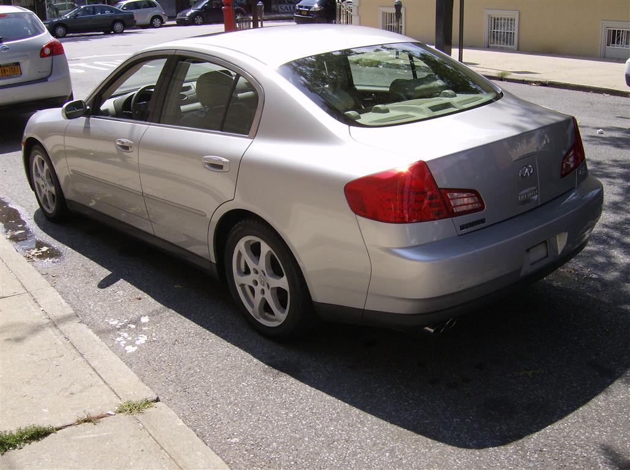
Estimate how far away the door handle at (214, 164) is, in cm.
345.8
